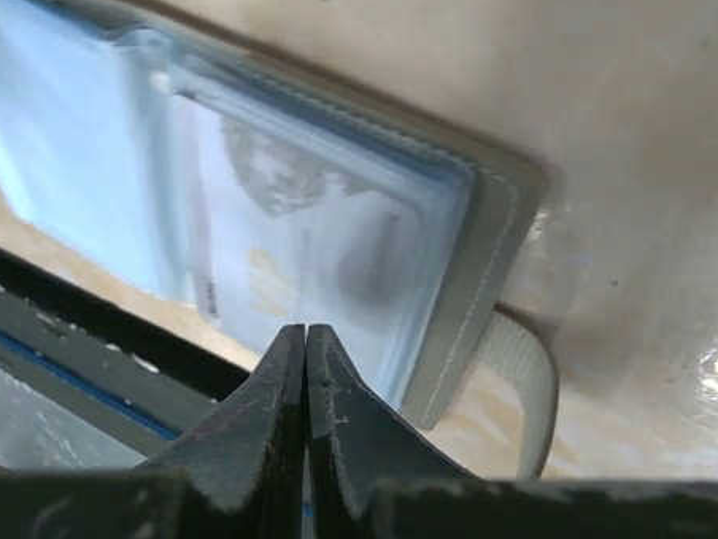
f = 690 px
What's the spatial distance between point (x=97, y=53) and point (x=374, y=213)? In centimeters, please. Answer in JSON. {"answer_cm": 6.3}
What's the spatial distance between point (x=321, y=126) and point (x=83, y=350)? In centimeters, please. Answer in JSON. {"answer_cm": 24.3}
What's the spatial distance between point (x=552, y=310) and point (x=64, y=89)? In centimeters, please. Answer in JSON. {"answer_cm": 11.4}
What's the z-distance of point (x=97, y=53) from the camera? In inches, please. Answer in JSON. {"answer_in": 5.2}
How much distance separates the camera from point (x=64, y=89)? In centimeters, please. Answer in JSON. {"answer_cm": 14.7}
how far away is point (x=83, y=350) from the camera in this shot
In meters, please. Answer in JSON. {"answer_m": 0.320}
